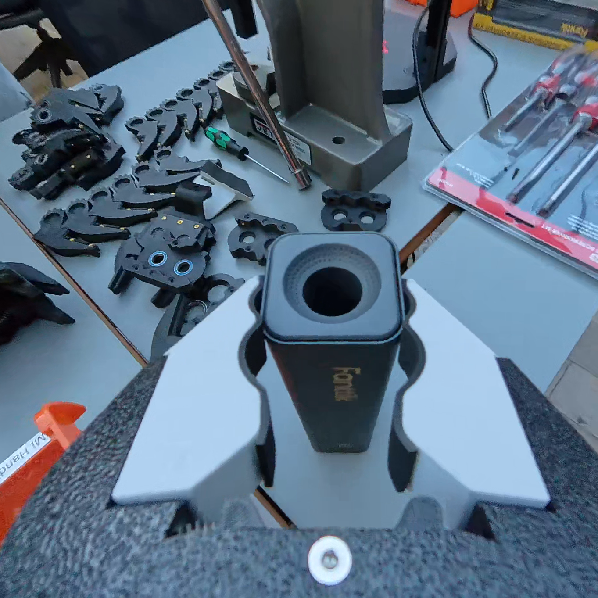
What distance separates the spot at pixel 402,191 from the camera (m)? About 0.407 m.
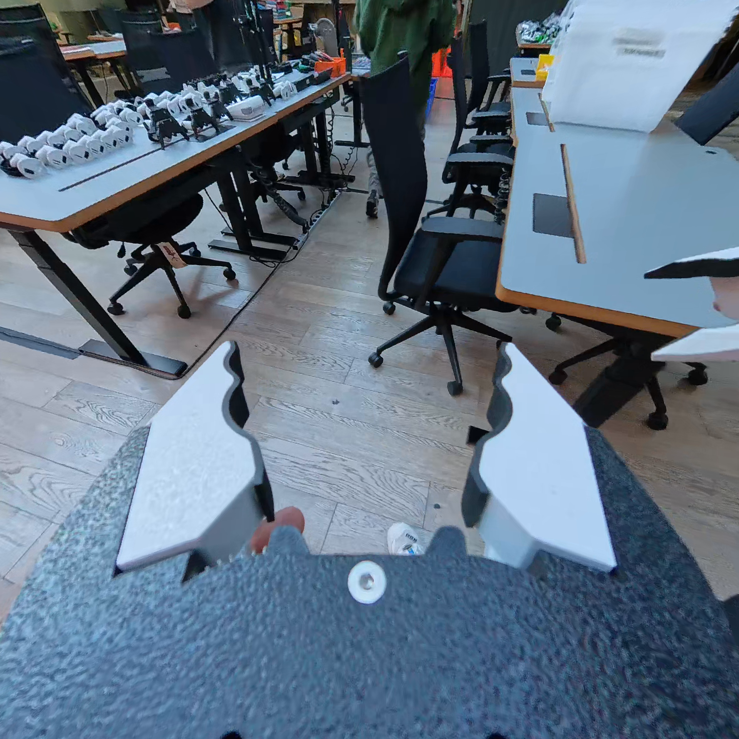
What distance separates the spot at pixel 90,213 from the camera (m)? About 0.878 m.
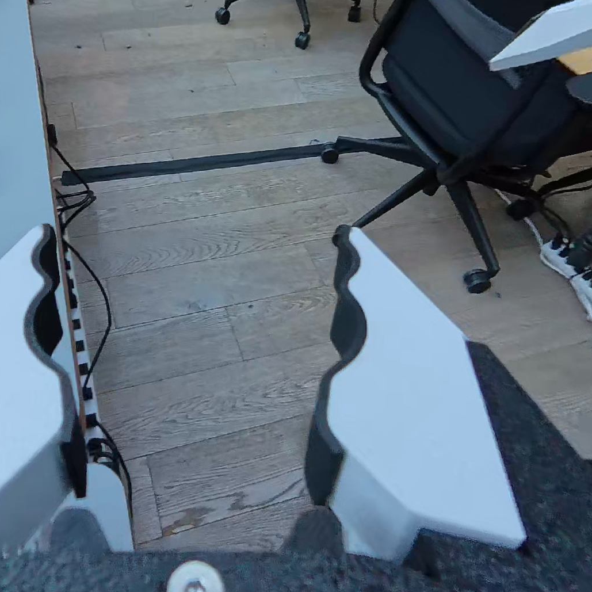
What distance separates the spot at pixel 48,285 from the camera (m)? About 0.094 m.
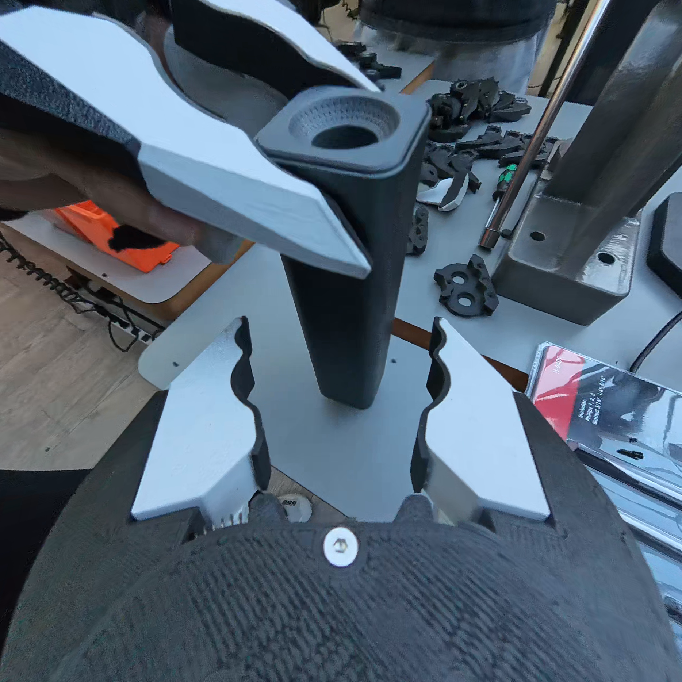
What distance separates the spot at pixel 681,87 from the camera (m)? About 0.199 m.
